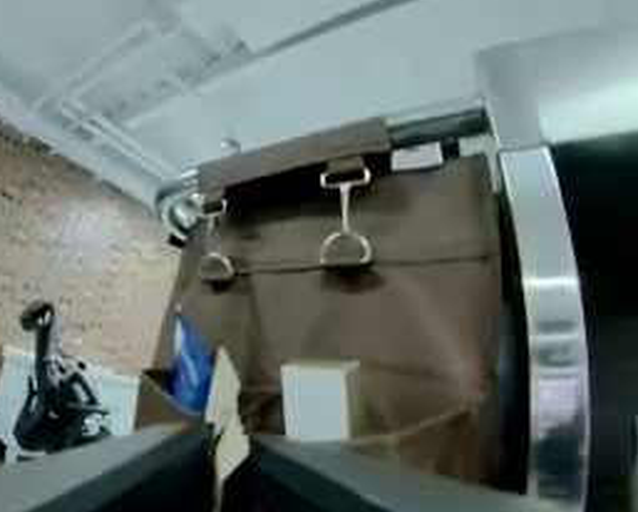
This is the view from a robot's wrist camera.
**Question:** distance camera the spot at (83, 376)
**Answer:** Around 175.9 centimeters.

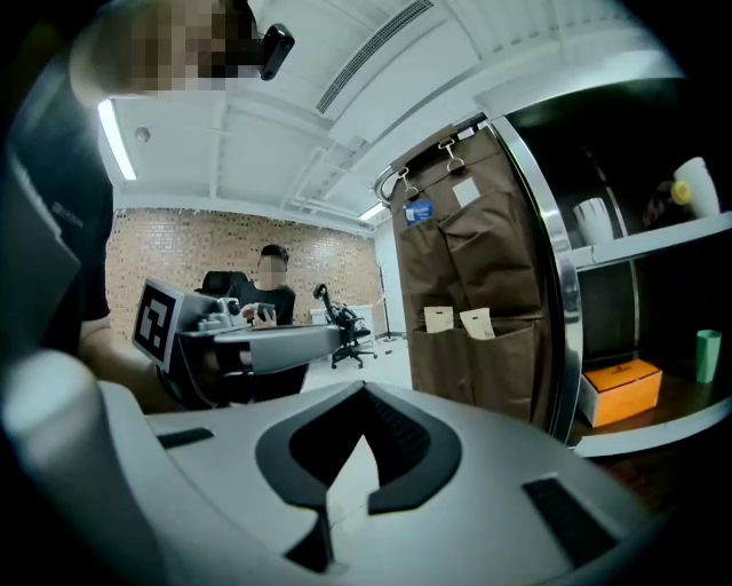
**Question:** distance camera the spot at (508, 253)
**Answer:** Around 18.9 centimeters.

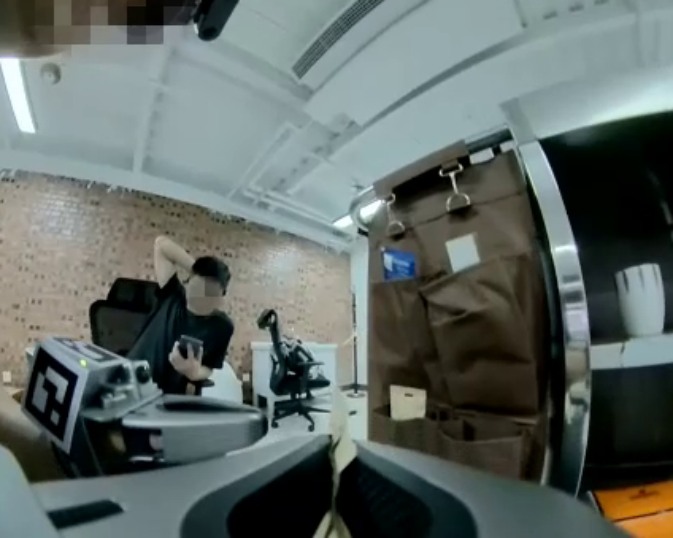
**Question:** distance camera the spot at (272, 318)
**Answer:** Around 212.5 centimeters.

